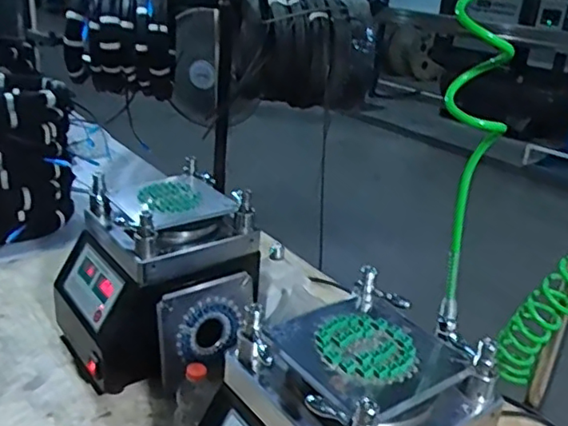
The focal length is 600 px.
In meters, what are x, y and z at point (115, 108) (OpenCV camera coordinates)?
(-0.462, -0.287, 1.619)

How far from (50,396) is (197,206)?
377 millimetres

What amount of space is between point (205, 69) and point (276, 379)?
5.914 ft

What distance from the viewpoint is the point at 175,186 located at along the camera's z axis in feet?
3.287

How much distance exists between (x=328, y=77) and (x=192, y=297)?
76.8 centimetres

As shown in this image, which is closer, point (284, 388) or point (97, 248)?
point (284, 388)

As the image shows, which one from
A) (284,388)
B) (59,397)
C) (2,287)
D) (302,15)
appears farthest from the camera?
(302,15)

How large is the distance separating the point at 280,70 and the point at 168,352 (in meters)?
0.850

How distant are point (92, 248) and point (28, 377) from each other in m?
0.229

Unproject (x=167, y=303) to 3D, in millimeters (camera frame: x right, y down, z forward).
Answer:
(-178, 137, 904)

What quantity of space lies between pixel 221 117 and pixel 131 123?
1.044 ft

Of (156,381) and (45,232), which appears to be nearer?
(156,381)

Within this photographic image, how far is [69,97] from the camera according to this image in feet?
4.592

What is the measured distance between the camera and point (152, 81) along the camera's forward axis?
5.022 ft

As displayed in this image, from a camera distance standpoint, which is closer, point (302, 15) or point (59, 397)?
point (59, 397)

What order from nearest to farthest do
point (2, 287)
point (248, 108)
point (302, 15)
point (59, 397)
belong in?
point (59, 397) < point (2, 287) < point (302, 15) < point (248, 108)

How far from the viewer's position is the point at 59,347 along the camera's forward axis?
102.8 cm

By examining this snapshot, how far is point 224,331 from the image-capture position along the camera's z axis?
96.2cm

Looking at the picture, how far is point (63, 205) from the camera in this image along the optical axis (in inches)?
58.69

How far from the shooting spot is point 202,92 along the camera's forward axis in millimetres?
2386

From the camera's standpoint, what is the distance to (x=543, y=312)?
2.936 feet

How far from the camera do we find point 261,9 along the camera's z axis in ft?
4.966

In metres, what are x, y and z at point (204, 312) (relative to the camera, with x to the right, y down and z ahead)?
(-0.125, 0.158, 0.941)
